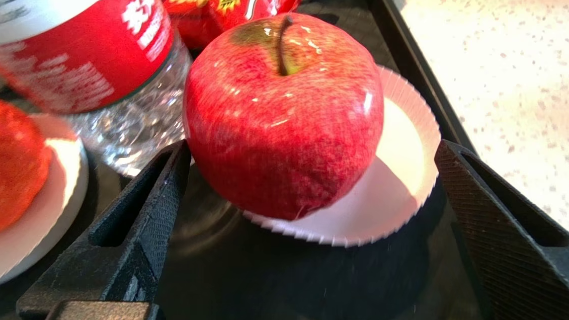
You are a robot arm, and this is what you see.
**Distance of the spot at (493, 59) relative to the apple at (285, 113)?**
155 millimetres.

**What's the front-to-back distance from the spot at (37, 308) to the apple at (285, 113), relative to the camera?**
37 millimetres.

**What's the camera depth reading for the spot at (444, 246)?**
141 millimetres.

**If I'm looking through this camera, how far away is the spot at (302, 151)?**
99 millimetres.

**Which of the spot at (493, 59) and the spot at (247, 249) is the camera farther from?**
The spot at (493, 59).

